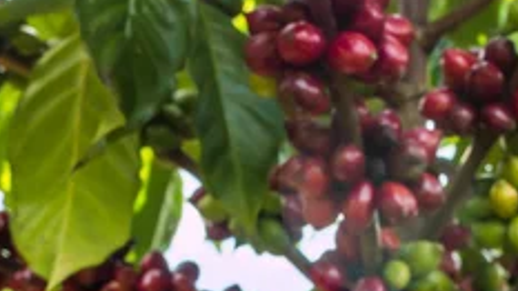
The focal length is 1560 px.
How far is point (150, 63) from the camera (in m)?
0.436
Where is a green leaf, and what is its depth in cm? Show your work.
Position in the image: (58, 174)
Edge pixels: (67, 38), (70, 274)
Apparent size = √((70 − 67)² + (274 − 38)²) = 236 px
Physical size ≈ 7.7 cm
Depth = focal length × physical size ÷ apparent size = 1560 × 7.7 ÷ 236 = 50.9 cm
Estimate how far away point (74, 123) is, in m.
0.512
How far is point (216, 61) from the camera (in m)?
0.475
